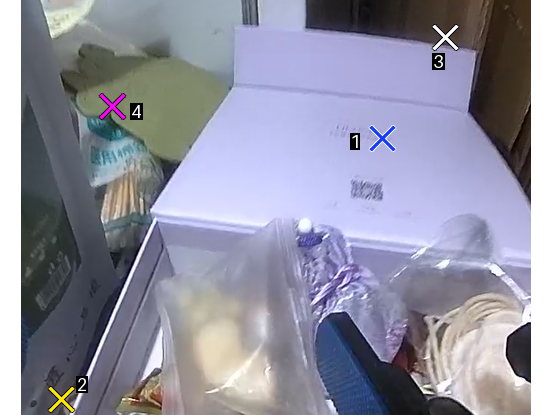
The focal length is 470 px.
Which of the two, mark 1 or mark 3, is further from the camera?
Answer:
mark 3
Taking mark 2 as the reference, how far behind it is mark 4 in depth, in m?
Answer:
roughly 0.095 m
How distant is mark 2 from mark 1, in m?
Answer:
roughly 0.264 m
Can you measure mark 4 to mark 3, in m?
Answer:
roughly 0.342 m
